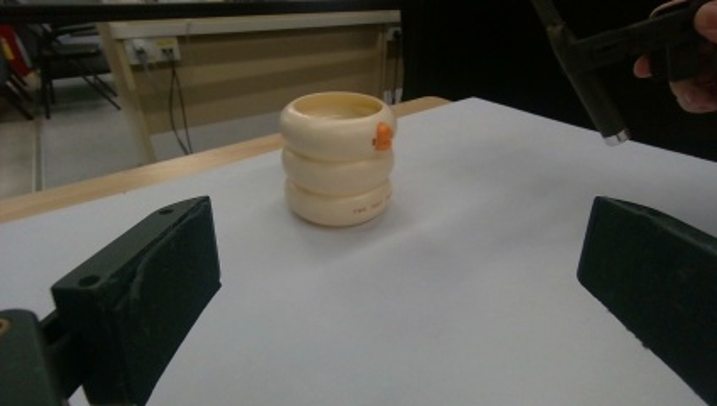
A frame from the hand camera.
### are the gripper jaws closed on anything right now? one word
No

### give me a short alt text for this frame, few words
Cream ringed container on white table

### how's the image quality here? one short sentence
The image is a bit soft and grainy, with dim indoor lighting.

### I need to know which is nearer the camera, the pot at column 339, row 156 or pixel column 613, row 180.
The pot at column 339, row 156.

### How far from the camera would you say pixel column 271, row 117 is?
Roughly 174.5 cm.

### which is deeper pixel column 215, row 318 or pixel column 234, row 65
Pixel column 234, row 65.

